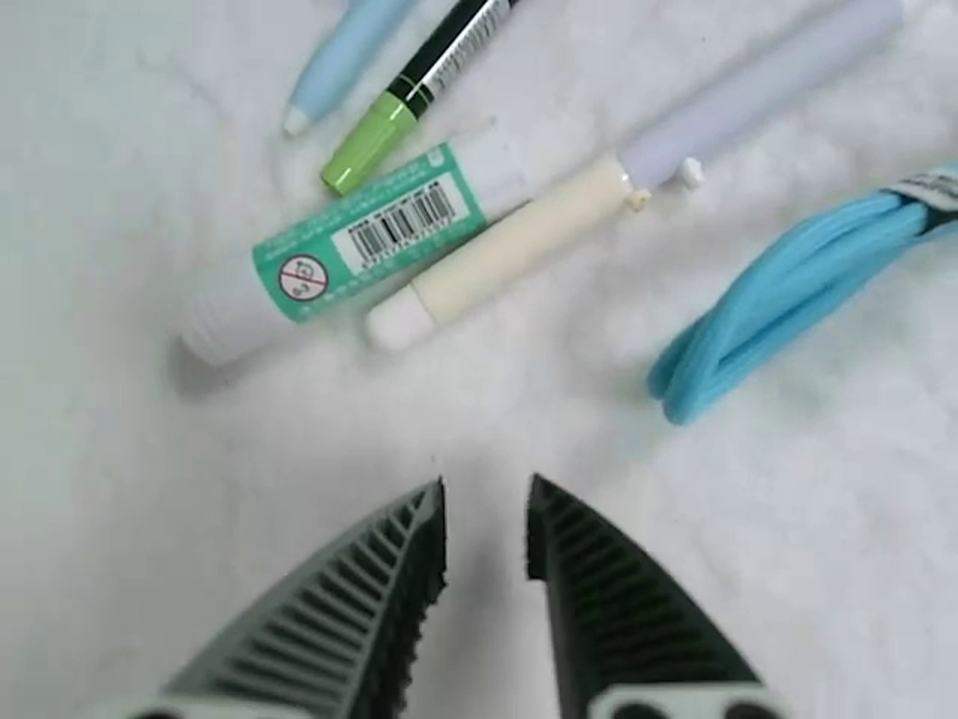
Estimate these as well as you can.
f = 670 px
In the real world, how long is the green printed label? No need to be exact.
5cm
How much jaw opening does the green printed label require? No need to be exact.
2cm
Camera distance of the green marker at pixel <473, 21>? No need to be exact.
15cm
